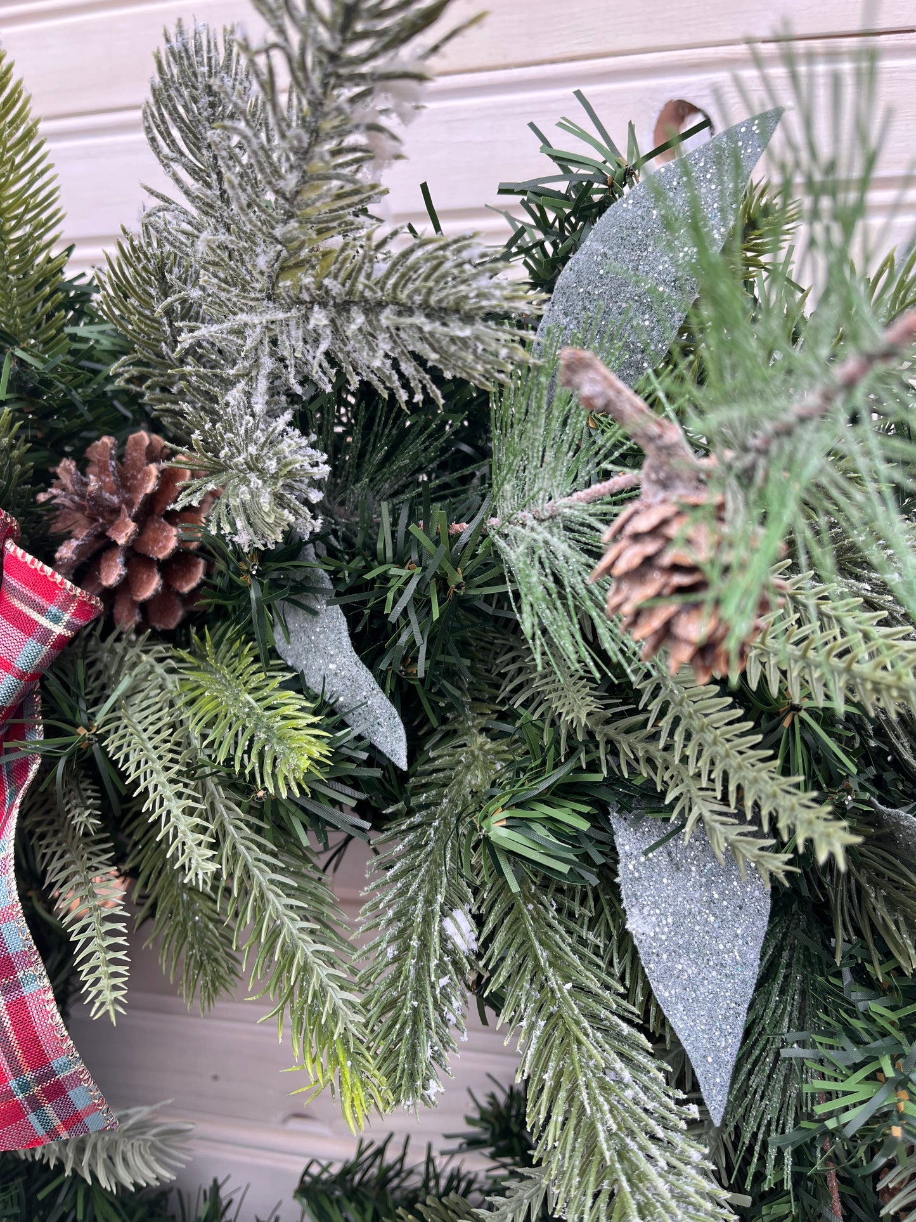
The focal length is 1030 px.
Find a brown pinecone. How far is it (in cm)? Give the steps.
Pixel: (664, 534)
Opposite edges: (590, 353), (707, 681)
Size in the image = sqrt((707 - 590)**2 + (681 - 353)**2) = 348 px
True size ~ 7.5 cm
Depth = focal length * true size / size in the image = 1030 * 7.5 / 348 = 22.2 cm
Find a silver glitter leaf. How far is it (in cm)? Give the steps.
Pixel: (694, 942)
Opposite edges: (657, 820), (721, 1121)
Size in the image = sqrt((721 - 657)**2 + (1121 - 820)**2) = 308 px
True size ~ 9.1 cm
Depth = focal length * true size / size in the image = 1030 * 9.1 / 308 = 30.4 cm
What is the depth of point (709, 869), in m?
0.310
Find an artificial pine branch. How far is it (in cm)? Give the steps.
Pixel: (425, 916)
Opposite edges: (399, 1103), (458, 721)
Size in the image = sqrt((458 - 399)**2 + (1103 - 721)**2) = 387 px
True size ~ 12.2 cm
Depth = focal length * true size / size in the image = 1030 * 12.2 / 387 = 32.5 cm
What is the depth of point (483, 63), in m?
0.486
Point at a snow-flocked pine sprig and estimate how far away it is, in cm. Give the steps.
Pixel: (83, 886)
Opposite edges: (66, 773), (115, 1018)
Size in the image = sqrt((115 - 66)**2 + (1018 - 773)**2) = 250 px
True size ~ 8.7 cm
Depth = focal length * true size / size in the image = 1030 * 8.7 / 250 = 35.8 cm
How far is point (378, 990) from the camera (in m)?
0.315
